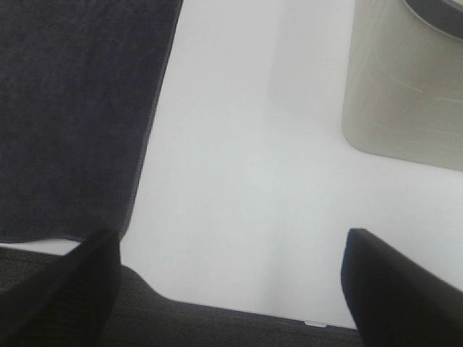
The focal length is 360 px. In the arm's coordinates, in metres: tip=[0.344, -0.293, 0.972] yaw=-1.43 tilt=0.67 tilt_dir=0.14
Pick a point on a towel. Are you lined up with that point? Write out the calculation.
Towel: pixel (71, 123)
Going straight down, the gripper lands at: (224, 268)
Offset right in the picture: about -0.169 m
Offset up in the picture: about 0.153 m
Picture right, in the arm's axes = (cos(yaw), sin(yaw)) = (cos(-1.43), sin(-1.43)) = (0.140, -0.990)
Picture up, in the arm's axes = (-sin(yaw), cos(yaw)) = (0.990, 0.140)
Move = offset right * picture right + offset up * picture up = -0.169 * (0.140, -0.990) + 0.153 * (0.990, 0.140) = (0.128, 0.189) m
New position = tip + move = (0.344, -0.293) + (0.128, 0.189) = (0.472, -0.104) m
Distance to move = sqrt(0.128^2 + 0.189^2) = 0.228 m
Lined up (within 0.02 m)? 0.228 >= 0.02, so no
